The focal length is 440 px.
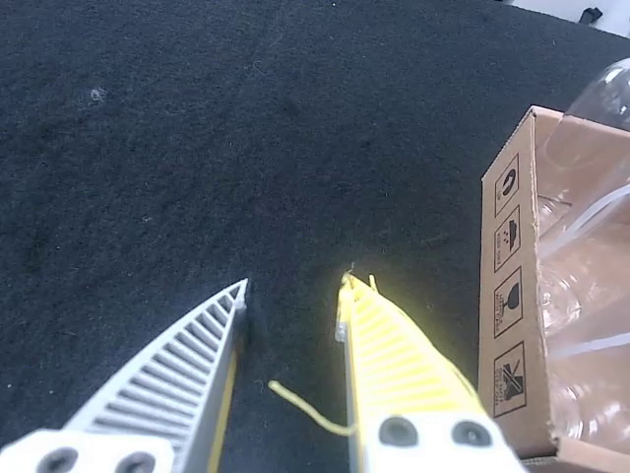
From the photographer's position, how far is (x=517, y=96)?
26.5 centimetres

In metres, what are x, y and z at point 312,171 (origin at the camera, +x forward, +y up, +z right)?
(0.218, 0.032, 0.000)

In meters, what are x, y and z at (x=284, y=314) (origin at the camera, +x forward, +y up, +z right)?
(0.173, -0.030, -0.011)

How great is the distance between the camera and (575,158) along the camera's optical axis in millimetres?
193

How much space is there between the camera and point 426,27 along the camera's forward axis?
30.7 centimetres

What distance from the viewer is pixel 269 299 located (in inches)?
6.93

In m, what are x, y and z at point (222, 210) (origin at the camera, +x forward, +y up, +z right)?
(0.200, 0.012, -0.041)

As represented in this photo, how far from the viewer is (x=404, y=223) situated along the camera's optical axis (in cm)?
20.2

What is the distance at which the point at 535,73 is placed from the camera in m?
0.281

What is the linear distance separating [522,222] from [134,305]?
0.148 meters

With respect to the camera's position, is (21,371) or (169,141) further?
(169,141)

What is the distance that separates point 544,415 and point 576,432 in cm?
4.9

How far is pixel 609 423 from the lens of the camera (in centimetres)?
16.0

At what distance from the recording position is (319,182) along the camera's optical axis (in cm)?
21.3

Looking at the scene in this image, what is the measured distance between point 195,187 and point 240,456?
0.381ft

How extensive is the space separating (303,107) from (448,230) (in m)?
0.105

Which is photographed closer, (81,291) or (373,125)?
(81,291)

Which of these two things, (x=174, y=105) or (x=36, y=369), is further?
(x=174, y=105)

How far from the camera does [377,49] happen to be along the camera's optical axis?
28.6cm

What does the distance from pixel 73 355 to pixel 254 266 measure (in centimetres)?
7.2

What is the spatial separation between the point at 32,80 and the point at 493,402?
27.3cm
